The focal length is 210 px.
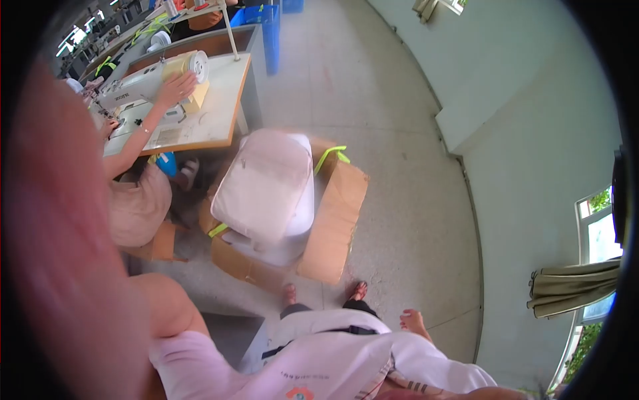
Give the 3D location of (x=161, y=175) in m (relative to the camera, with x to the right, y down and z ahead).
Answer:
(-0.740, -0.109, 0.768)

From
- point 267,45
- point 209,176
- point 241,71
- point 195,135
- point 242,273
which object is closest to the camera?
point 195,135

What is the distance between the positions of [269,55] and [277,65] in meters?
0.208

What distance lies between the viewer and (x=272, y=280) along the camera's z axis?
2.790ft

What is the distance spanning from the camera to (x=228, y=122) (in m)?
0.626

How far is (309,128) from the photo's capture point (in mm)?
1539

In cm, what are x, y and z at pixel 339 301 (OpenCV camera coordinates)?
(15.0, 64.9, 117.6)

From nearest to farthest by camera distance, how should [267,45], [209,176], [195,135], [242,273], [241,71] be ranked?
[195,135] < [241,71] < [242,273] < [209,176] < [267,45]

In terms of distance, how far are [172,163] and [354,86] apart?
1.690m

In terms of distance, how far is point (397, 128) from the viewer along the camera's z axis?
160.6cm

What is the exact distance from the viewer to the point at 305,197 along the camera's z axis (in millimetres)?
670

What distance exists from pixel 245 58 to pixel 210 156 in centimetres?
71.4

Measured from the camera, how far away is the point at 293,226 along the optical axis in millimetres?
655

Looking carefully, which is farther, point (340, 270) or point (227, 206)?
point (340, 270)

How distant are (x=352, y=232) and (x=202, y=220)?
0.724 metres

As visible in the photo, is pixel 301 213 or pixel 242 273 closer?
pixel 301 213

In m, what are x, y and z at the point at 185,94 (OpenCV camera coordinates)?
(-0.397, -0.316, 0.471)

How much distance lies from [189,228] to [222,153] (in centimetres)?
57.0

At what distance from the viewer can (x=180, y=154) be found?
46.04 inches

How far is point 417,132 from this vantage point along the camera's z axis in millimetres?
1592

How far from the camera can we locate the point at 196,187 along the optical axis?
4.072ft

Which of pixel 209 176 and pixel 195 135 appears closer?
pixel 195 135

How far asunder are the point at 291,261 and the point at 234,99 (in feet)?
2.405
